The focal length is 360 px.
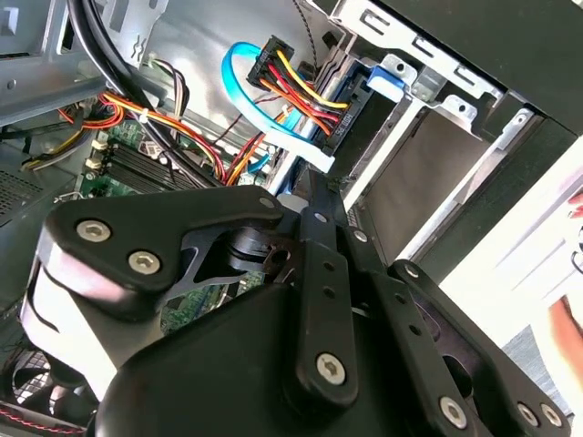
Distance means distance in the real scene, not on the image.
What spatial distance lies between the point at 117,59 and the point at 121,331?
0.197 m

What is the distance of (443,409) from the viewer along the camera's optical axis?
6.5 cm

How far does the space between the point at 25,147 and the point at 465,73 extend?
0.379m

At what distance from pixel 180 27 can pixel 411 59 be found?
21.9cm

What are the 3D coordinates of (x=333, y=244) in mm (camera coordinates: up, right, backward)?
(-9, 13, -111)

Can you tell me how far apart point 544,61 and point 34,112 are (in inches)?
10.41

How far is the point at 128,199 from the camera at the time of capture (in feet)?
0.278

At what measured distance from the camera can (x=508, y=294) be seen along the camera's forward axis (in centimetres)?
41.5

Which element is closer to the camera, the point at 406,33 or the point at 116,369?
the point at 116,369

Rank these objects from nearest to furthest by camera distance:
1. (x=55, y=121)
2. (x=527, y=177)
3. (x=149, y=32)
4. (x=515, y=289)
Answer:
(x=527, y=177), (x=149, y=32), (x=55, y=121), (x=515, y=289)

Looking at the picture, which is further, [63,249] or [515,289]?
[515,289]

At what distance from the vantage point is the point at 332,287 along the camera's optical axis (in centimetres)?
8.6

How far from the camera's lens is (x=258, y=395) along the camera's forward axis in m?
0.061

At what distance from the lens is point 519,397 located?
3.22 inches

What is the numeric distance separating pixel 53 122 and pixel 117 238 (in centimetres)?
31.9

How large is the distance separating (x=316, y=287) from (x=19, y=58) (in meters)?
0.207

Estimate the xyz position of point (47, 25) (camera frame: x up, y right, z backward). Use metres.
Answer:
(0.105, -0.133, -0.196)

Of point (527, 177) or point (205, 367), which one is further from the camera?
point (527, 177)

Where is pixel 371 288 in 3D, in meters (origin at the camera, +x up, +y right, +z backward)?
(-0.020, 0.022, -0.098)

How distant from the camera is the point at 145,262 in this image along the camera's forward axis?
71 millimetres

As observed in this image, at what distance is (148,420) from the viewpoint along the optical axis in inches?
1.97

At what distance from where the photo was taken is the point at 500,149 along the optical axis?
16.9cm

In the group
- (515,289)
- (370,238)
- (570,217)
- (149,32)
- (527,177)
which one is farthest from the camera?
(515,289)
